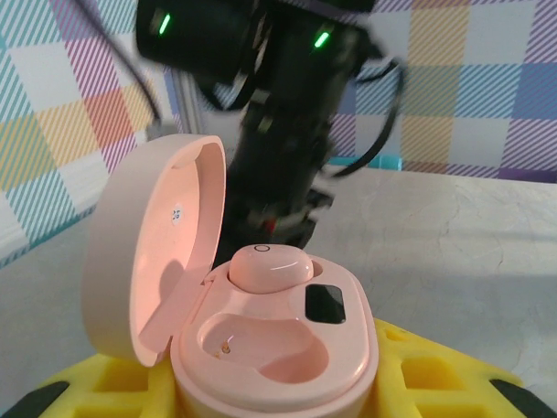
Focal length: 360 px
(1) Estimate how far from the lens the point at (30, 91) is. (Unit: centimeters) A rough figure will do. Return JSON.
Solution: {"estimate_cm": 51}
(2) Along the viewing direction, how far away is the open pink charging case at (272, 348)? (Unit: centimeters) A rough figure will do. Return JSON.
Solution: {"estimate_cm": 7}
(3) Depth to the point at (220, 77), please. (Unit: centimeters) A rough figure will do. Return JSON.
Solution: {"estimate_cm": 20}
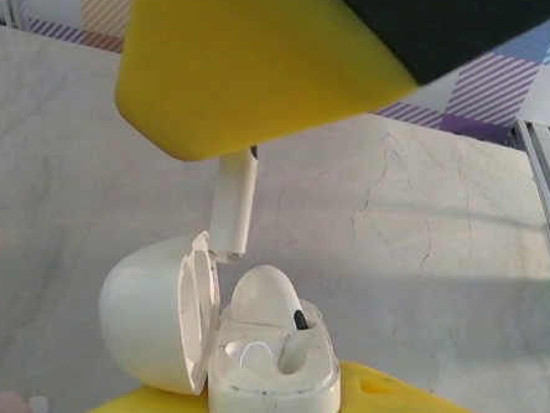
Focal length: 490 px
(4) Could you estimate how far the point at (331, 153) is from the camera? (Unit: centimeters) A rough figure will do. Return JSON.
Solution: {"estimate_cm": 51}
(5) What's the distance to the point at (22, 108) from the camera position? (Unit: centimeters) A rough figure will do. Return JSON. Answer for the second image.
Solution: {"estimate_cm": 49}
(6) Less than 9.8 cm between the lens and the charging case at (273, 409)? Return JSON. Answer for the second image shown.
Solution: {"estimate": true}
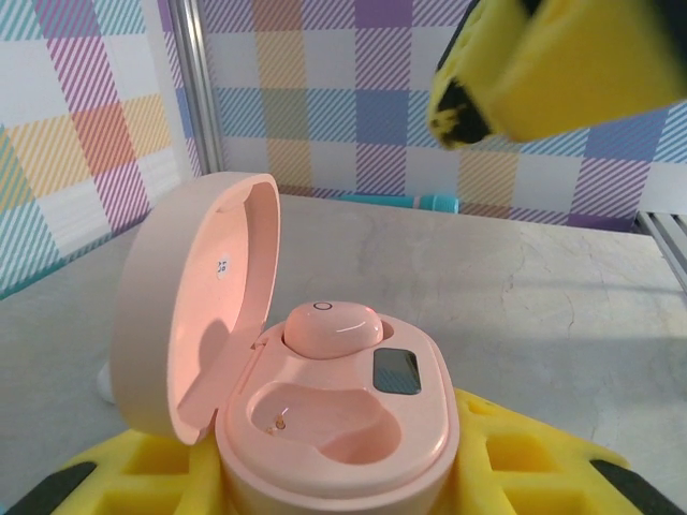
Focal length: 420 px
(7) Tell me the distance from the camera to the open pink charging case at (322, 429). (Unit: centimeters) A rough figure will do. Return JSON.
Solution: {"estimate_cm": 7}
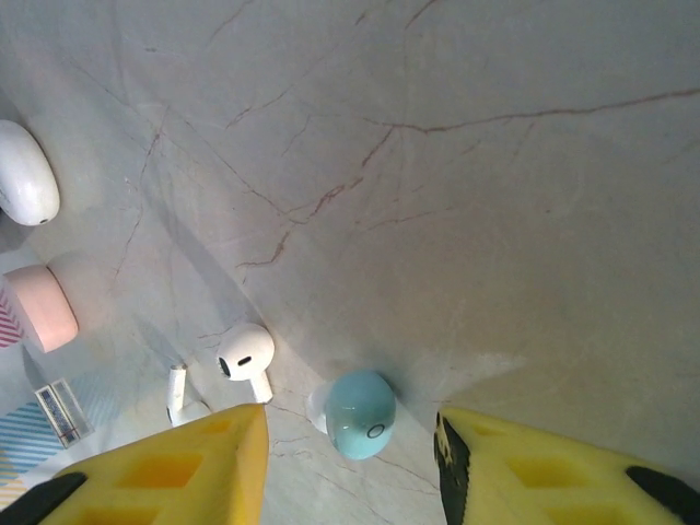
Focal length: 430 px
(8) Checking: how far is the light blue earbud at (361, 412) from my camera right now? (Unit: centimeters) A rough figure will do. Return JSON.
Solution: {"estimate_cm": 9}
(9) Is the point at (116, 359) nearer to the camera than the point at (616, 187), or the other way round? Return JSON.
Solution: {"estimate": "point at (616, 187)"}
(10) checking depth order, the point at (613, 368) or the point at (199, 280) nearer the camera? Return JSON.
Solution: {"estimate": "point at (613, 368)"}
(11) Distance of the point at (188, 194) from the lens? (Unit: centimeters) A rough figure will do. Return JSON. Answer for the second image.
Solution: {"estimate_cm": 42}
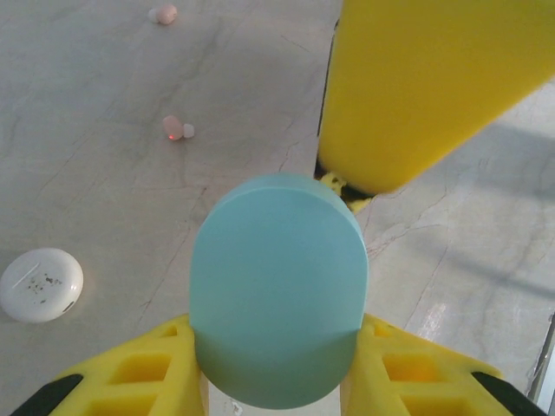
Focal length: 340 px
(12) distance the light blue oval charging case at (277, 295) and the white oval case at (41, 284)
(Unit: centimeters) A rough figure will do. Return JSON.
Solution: {"estimate_cm": 21}
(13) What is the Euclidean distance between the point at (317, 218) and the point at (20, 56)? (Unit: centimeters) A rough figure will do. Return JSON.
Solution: {"estimate_cm": 38}
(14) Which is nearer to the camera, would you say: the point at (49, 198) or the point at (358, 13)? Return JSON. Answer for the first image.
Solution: {"estimate": "point at (358, 13)"}
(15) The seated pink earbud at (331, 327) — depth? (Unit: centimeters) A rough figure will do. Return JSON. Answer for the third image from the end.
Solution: {"estimate_cm": 9}
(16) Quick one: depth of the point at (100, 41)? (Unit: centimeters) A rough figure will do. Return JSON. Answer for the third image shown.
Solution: {"estimate_cm": 58}
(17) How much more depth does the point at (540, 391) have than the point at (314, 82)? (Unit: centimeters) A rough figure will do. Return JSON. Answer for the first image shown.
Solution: {"estimate_cm": 7}
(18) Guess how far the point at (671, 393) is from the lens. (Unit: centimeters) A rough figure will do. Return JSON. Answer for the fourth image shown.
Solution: {"estimate_cm": 6}
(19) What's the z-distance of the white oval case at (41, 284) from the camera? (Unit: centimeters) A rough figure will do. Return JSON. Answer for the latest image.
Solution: {"estimate_cm": 22}
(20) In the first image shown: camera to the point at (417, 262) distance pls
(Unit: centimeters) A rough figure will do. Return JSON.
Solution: {"estimate_cm": 41}
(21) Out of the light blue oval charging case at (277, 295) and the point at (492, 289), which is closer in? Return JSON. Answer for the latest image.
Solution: {"estimate": "light blue oval charging case at (277, 295)"}
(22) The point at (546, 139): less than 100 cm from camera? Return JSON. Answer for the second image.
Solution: {"estimate": true}
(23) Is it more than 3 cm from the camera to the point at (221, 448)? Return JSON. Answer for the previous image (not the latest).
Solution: {"estimate": true}
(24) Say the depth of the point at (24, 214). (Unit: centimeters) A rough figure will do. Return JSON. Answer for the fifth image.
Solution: {"estimate_cm": 26}
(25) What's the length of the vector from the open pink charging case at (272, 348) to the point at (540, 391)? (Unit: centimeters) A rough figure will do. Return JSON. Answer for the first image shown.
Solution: {"estimate_cm": 30}
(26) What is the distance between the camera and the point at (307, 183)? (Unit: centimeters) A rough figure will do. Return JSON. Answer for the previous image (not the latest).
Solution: {"estimate_cm": 9}
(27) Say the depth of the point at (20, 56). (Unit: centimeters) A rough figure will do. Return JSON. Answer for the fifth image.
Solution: {"estimate_cm": 32}
